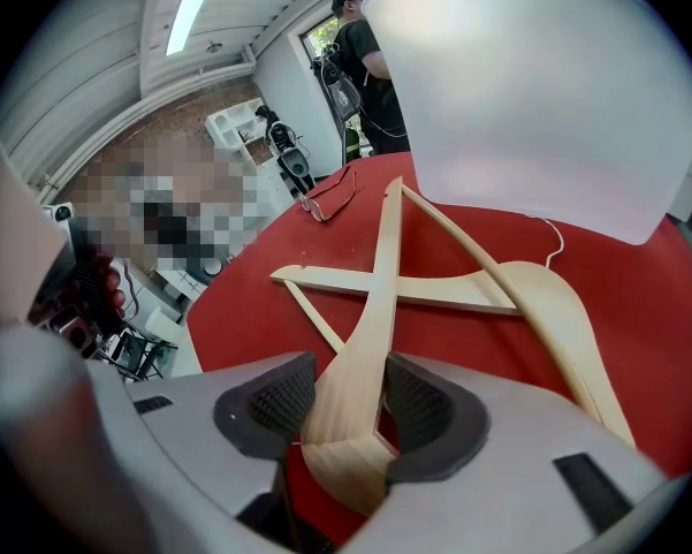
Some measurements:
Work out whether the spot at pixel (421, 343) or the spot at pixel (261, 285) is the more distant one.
The spot at pixel (261, 285)
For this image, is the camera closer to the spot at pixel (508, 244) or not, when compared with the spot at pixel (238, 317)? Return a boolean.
True
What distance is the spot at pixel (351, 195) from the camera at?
Roughly 312 millimeters
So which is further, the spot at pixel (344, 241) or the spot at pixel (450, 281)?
The spot at pixel (344, 241)
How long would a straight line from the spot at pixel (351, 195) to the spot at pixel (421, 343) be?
Roughly 287 millimeters
